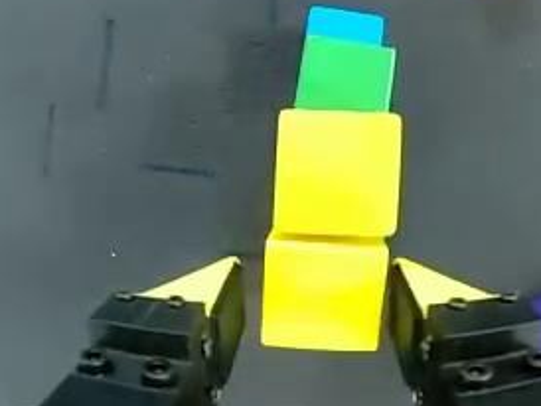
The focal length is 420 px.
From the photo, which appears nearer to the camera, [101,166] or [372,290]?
[372,290]

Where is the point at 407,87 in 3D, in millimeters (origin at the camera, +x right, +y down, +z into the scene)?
(63, -52, 178)

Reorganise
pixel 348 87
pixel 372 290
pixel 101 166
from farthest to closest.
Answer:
pixel 101 166
pixel 348 87
pixel 372 290

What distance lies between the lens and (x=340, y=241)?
10.2 centimetres

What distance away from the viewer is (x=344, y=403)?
0.670 ft

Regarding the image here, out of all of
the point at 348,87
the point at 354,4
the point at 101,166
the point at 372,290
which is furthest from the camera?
the point at 101,166

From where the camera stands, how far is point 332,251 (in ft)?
0.330

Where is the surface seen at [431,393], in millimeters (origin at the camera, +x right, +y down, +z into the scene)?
(31, 40, 74)

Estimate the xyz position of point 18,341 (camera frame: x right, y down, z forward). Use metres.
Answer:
(-0.160, 0.098, 0.222)

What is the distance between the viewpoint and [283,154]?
0.100 metres

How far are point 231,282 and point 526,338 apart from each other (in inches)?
3.00

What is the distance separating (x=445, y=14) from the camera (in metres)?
0.170

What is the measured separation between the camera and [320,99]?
0.125 metres

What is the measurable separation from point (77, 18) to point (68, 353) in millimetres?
190

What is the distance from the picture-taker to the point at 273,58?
0.597ft

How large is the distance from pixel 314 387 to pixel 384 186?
0.148 metres

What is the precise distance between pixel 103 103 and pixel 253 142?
3.13 inches

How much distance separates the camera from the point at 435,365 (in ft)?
0.248

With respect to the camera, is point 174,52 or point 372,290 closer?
point 372,290

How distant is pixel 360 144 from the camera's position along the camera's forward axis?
97 mm

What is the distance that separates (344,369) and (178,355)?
0.466ft

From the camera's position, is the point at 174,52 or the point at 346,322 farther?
the point at 174,52

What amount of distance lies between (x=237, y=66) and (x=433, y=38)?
0.094m
